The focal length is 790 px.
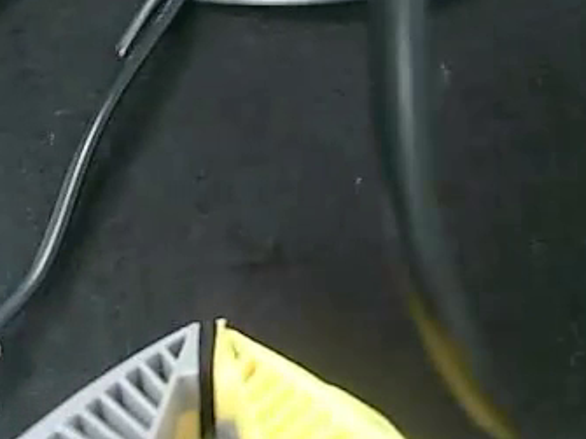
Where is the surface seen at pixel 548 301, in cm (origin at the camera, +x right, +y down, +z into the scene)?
(5.9, 1.9, 18.9)

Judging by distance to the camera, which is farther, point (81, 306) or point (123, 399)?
point (81, 306)

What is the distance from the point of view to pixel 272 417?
0.348ft

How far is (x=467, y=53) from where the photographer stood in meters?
0.21

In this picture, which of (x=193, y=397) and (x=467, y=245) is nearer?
(x=193, y=397)

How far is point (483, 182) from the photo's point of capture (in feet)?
0.65

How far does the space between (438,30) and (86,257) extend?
0.11m

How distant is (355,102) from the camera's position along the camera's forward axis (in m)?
0.20

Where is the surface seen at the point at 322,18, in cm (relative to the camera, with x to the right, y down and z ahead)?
(0.8, -5.2, 20.8)

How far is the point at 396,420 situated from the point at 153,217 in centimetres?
7.3

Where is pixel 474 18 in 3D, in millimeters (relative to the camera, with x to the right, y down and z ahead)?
(47, -52, 210)

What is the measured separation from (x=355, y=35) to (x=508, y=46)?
0.04m

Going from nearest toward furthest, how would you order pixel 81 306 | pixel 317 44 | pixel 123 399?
pixel 123 399 < pixel 81 306 < pixel 317 44

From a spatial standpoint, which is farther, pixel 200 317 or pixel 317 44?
pixel 317 44

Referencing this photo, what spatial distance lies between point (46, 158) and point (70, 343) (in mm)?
46

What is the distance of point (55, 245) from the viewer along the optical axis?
183 millimetres

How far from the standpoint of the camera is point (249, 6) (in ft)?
0.68

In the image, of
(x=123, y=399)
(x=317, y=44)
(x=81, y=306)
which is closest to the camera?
(x=123, y=399)

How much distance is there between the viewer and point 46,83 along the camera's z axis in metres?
0.20

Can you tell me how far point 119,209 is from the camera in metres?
0.19

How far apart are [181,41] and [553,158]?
0.10 meters

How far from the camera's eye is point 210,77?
0.661 feet
